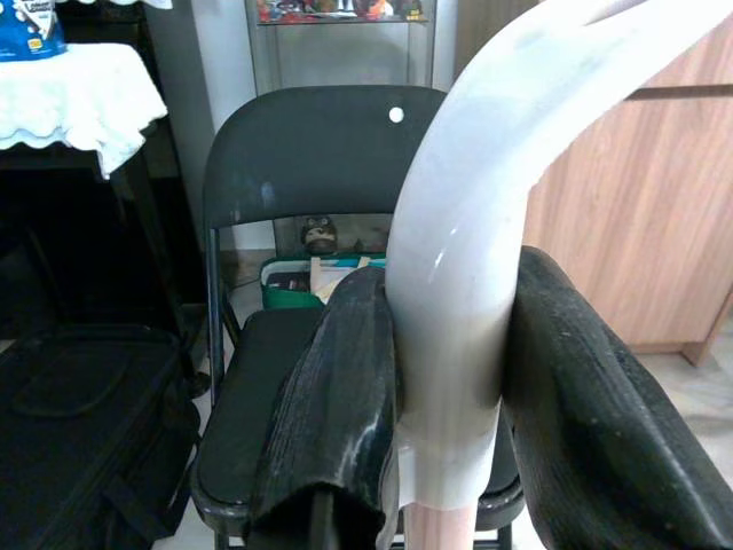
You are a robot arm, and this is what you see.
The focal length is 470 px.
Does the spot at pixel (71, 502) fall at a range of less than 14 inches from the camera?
No
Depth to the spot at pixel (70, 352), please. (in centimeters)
About 92.8 centimeters from the camera.
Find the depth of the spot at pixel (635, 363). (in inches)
Around 2.5 inches.
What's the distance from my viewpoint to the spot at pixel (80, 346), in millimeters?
About 940 millimeters.
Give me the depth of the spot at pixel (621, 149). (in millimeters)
875 millimeters or so.
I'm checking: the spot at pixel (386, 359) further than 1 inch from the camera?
Yes
